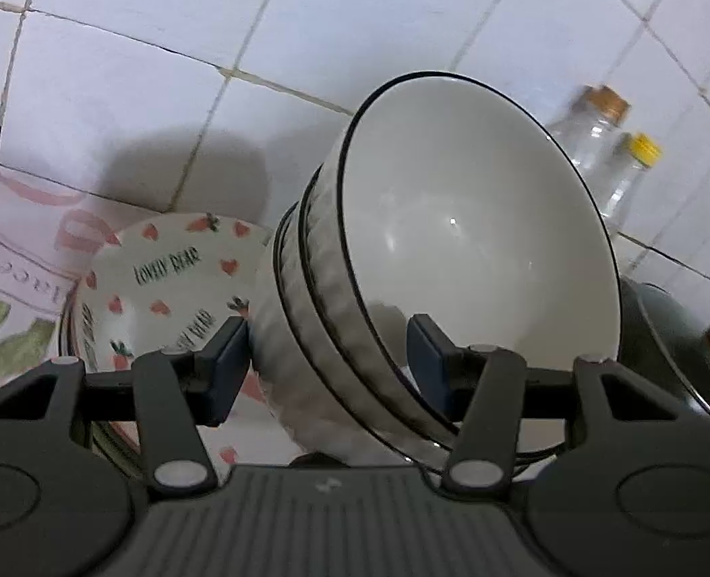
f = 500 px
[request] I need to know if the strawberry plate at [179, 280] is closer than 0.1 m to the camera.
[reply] No
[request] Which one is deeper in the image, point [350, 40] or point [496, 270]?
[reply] Point [350, 40]
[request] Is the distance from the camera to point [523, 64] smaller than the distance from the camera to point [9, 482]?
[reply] No
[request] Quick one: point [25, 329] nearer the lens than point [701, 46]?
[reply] Yes
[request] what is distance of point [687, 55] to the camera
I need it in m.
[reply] 0.399 m
